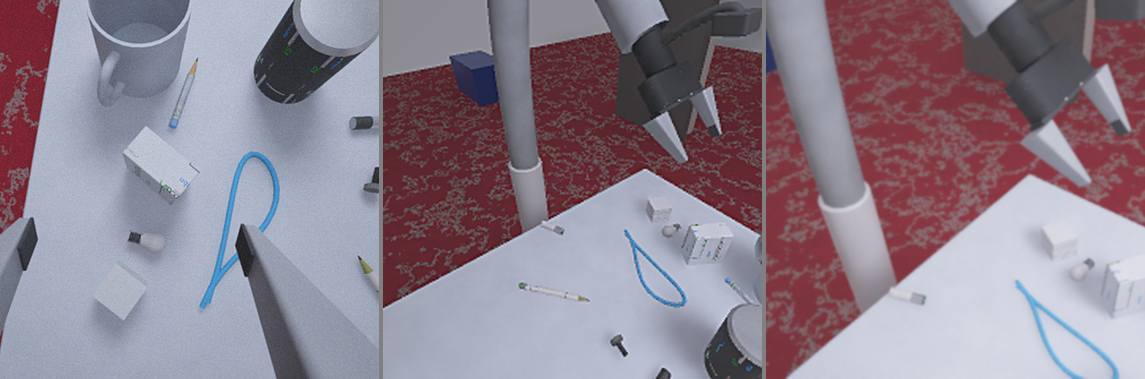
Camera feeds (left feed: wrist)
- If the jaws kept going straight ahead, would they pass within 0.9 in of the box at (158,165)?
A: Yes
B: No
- B
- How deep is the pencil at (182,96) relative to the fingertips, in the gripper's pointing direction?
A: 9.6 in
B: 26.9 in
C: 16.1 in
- A
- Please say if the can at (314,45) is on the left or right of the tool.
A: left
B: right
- B
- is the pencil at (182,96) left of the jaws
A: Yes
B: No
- B
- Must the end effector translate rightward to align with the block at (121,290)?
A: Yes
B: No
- B
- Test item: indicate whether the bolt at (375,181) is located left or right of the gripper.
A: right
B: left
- A
